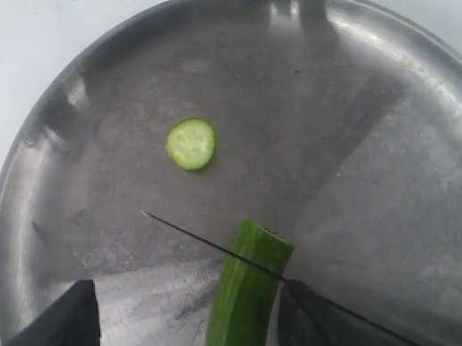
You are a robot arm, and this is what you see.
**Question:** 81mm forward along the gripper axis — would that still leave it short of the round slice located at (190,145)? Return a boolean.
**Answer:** true

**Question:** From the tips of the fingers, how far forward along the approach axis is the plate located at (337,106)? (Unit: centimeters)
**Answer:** I'd say 11.9cm.

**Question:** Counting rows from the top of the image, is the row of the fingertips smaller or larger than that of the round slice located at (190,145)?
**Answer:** The row number is larger for the fingertips.

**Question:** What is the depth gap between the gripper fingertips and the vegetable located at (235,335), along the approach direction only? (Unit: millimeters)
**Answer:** Looks like 40mm.

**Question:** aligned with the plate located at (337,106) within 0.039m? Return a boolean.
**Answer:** false

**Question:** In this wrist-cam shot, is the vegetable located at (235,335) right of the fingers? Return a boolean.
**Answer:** true

